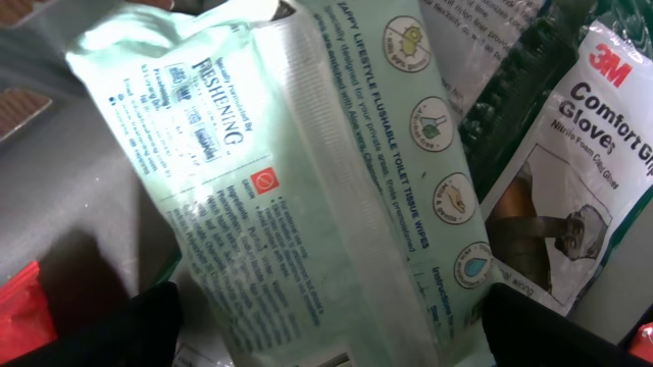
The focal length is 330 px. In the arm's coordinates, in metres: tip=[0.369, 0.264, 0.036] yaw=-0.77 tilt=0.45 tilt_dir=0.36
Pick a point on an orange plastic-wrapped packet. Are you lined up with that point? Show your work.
Orange plastic-wrapped packet: pixel (28, 332)
Spot straight below the gripper: (325, 300)
Offset right in the image ≈ -0.070 m
Offset up in the image ≈ -0.001 m
Image right, in the arm's axes = (cos(yaw), sin(yaw)) = (cos(-0.77), sin(-0.77)) = (0.718, -0.696)
Image up, in the arm's axes = (-sin(yaw), cos(yaw)) = (0.696, 0.718)
Move = offset right × image right + offset up × image up = -0.070 × (0.718, -0.696) + (-0.001) × (0.696, 0.718) = (-0.051, 0.048) m
New position = tip + move = (0.369, 0.264) + (-0.051, 0.048) = (0.318, 0.312) m
Length of the move = √((-0.051)² + 0.048²) = 0.070 m
Lined up (within 0.02 m)? 0.070 ≥ 0.02, so no
